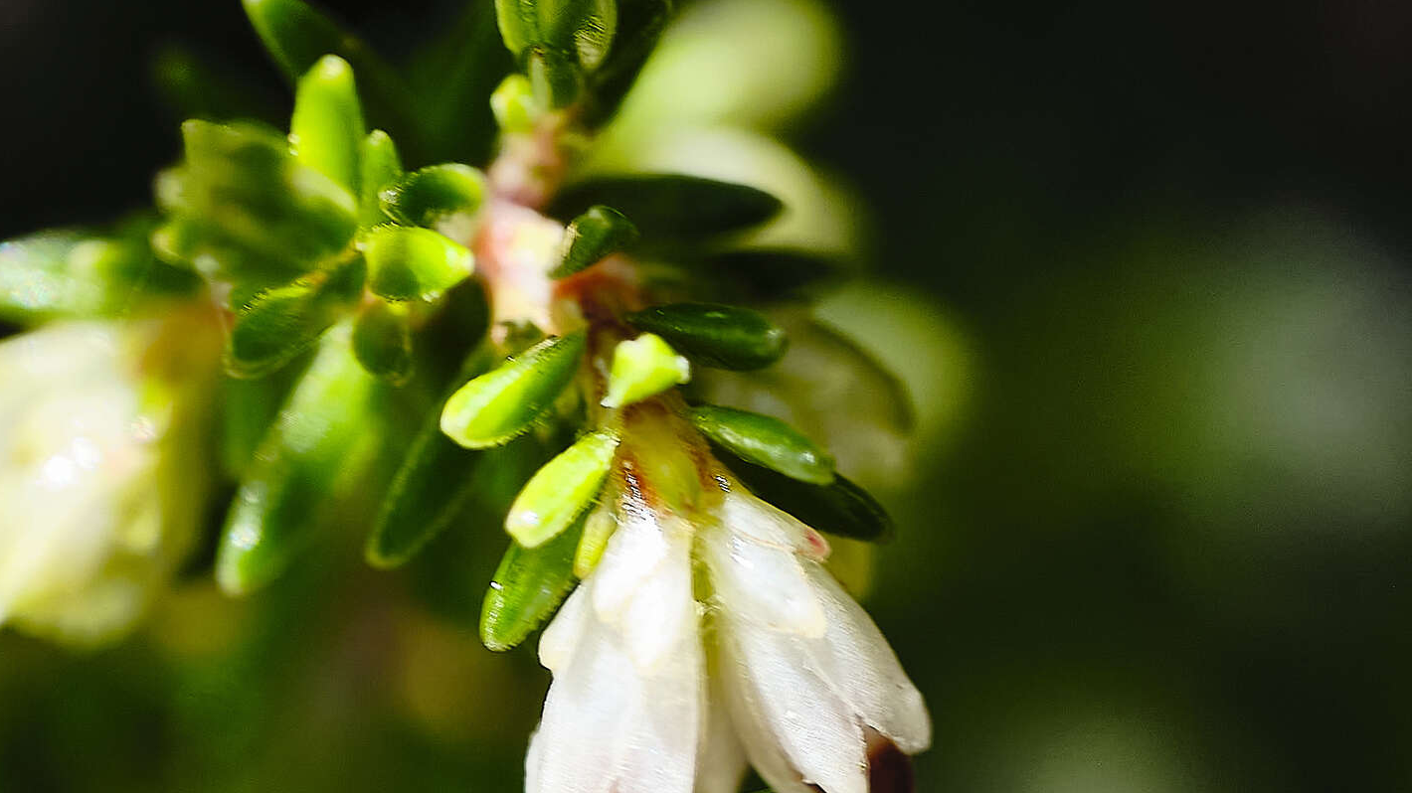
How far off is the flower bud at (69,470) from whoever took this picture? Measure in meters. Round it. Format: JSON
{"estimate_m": 0.03}
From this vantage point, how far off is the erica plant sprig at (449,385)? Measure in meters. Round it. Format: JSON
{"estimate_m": 0.03}
